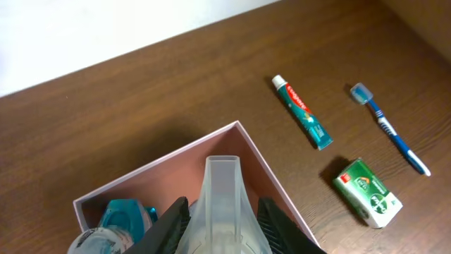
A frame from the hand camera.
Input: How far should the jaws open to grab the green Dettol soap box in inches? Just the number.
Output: 2.2
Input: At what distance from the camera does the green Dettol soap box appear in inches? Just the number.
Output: 12.7
